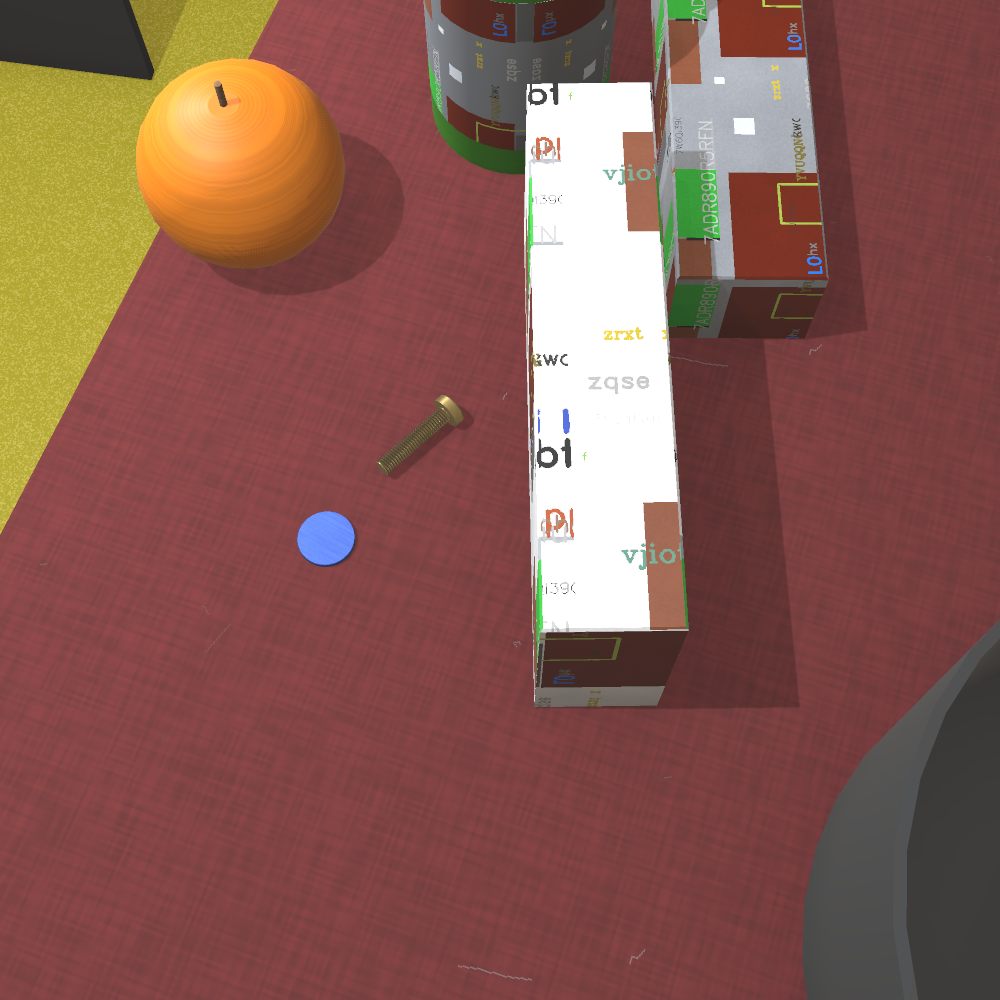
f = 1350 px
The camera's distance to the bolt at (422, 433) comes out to 46.4 centimeters.
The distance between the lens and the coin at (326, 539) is 45.6 centimeters.
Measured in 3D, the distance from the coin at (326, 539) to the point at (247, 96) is 14.9 centimeters.
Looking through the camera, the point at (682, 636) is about 36.4 centimeters away.
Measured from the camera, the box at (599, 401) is 38.3 centimeters away.
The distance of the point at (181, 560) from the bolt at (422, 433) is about 9.2 centimeters.
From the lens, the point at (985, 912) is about 40.7 centimeters away.
